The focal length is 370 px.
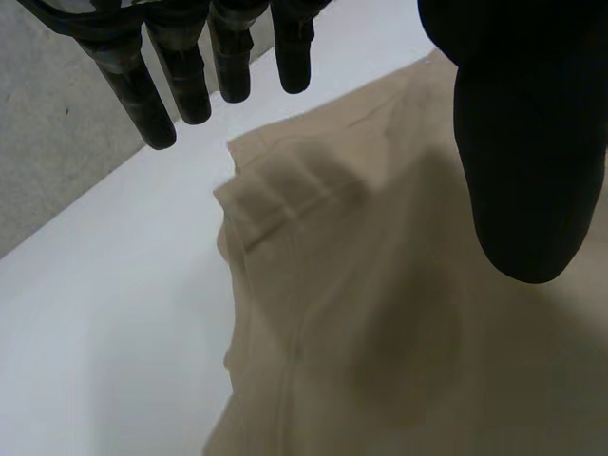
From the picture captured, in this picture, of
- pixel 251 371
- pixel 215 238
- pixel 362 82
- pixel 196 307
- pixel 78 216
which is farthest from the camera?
pixel 78 216

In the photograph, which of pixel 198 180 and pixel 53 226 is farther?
pixel 53 226

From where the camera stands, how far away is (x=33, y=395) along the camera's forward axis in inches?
11.38

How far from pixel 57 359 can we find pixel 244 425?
0.689ft

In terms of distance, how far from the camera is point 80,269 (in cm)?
39.9

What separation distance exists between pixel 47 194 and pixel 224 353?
49.0 cm

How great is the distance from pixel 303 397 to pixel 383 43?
0.377 metres

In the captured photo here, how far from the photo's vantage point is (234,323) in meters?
0.237

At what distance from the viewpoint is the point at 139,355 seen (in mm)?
259

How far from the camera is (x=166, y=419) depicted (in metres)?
0.212

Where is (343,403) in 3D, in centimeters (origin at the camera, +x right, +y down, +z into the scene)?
(1.8, 8.0, 17.2)

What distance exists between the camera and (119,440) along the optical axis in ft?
0.718

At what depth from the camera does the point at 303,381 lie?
0.609 ft

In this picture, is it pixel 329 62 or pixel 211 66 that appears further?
pixel 211 66

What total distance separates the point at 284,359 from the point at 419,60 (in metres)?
0.286

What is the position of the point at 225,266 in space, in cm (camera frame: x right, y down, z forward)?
(-5.9, 2.6, 28.0)

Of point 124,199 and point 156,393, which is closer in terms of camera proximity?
point 156,393

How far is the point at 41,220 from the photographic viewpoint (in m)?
0.567

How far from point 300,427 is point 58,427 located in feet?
0.616

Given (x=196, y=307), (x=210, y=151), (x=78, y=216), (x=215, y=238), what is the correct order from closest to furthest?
(x=196, y=307) → (x=215, y=238) → (x=210, y=151) → (x=78, y=216)

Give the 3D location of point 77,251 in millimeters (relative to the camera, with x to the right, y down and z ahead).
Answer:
(-268, 24, 437)

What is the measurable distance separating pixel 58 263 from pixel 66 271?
0.037 metres

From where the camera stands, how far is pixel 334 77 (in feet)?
1.339
